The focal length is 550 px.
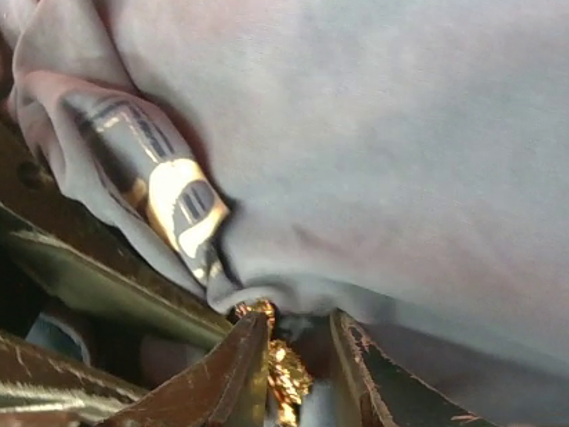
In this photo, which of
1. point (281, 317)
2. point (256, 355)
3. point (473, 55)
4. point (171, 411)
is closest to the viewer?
point (171, 411)

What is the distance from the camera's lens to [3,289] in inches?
6.88

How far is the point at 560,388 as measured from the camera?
0.092 metres

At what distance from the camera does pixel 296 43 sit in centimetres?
12.5

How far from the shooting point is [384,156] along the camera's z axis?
0.374 feet

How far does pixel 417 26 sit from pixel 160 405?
8.2cm

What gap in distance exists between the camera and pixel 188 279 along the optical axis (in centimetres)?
15.2

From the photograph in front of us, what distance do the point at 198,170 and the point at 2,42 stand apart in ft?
0.378

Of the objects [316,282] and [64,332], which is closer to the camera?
[316,282]

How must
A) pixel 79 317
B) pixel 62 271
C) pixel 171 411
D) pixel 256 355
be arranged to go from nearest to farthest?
pixel 171 411 → pixel 256 355 → pixel 62 271 → pixel 79 317

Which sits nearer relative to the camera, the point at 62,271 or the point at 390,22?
the point at 390,22

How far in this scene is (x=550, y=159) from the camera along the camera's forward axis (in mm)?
91

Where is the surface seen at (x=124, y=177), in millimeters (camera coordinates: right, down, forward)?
(-42, -9, 147)

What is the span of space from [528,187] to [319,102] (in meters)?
0.050

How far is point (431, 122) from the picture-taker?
0.106m

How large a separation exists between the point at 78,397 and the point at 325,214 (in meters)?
0.081

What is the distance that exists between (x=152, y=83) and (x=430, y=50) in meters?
0.080

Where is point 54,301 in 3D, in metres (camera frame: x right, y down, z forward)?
(-0.081, 0.031, 0.192)

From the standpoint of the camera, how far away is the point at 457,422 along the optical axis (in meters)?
0.071

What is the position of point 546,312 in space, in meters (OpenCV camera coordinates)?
(0.045, 0.017, 0.091)

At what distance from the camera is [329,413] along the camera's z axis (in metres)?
0.129

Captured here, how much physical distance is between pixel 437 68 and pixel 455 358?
0.191ft

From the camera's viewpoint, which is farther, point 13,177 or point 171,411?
point 13,177
